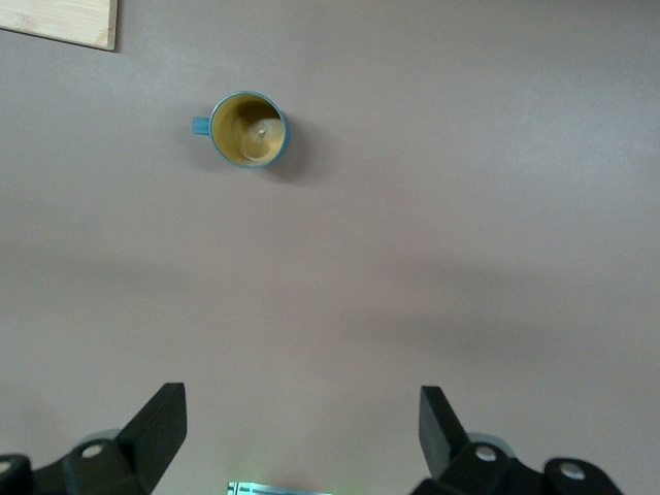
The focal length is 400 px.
For the arm to point straight at the cup located at 245,126, its up/down shift in the gripper's own frame is 178 mm up.
To center on the cup located at 245,126, the arm must translate left.
Moving straight along its axis, the tool tip reaches the level of the cup located at 245,126 after 381 mm.
